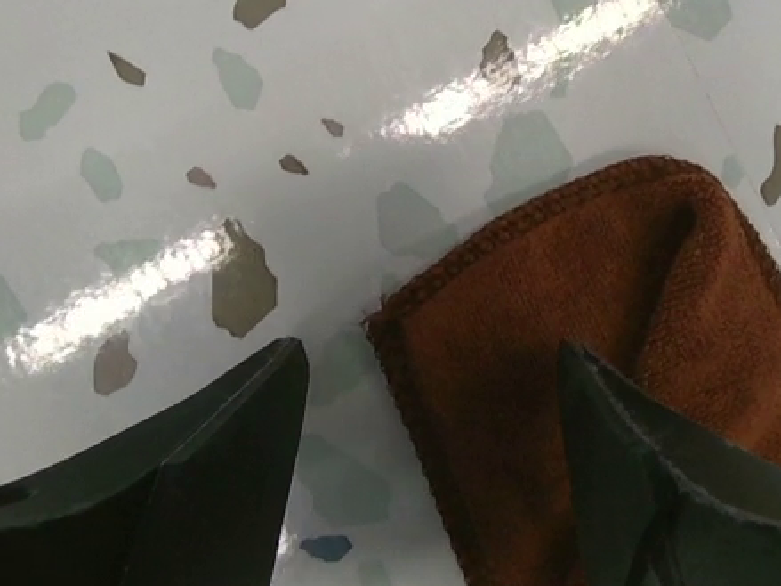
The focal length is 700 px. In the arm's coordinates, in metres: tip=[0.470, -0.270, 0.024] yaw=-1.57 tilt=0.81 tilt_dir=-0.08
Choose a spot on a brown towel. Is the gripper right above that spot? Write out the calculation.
Brown towel: pixel (636, 262)
Spot straight below the gripper: (427, 352)
Gap right in the image ≈ 0.046 m
Gap up in the image ≈ 0.019 m
Image right, in the arm's axes = (cos(yaw), sin(yaw)) = (cos(-1.57), sin(-1.57)) = (0.001, -1.000)
Image up, in the arm's axes = (-sin(yaw), cos(yaw)) = (1.000, 0.001)
Move = gap right × image right + gap up × image up = 0.046 × (0.001, -1.000) + 0.019 × (1.000, 0.001) = (0.019, -0.046) m
New position = tip + move = (0.470, -0.270) + (0.019, -0.046) = (0.489, -0.316) m
Distance to move = √(0.019² + (-0.046)²) = 0.050 m
Lined up (within 0.02 m)? 0.050 ≥ 0.02, so no
